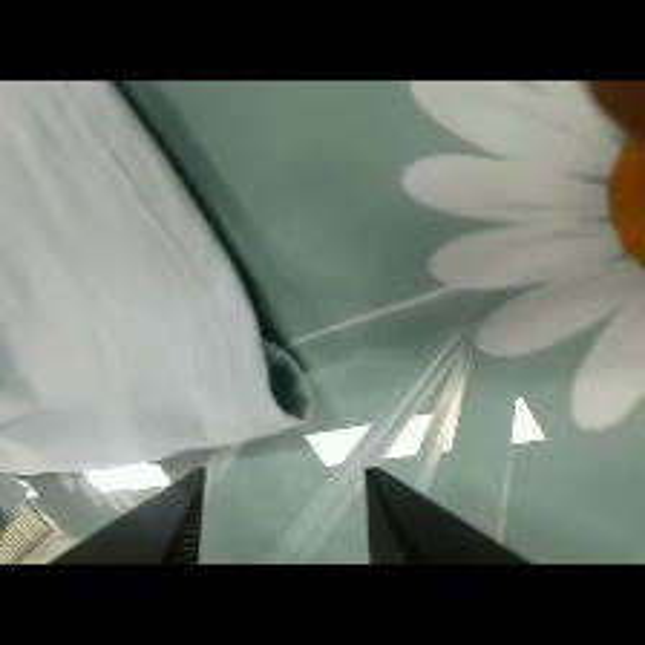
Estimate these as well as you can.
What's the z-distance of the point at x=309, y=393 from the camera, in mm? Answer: ~227mm.
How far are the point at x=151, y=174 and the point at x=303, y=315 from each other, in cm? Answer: ~6.2cm.
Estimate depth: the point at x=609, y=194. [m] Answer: ~0.133m.
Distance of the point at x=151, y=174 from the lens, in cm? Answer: ~19.4cm.
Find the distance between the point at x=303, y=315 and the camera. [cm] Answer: ~20.4cm.
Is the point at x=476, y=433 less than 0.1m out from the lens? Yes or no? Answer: No.
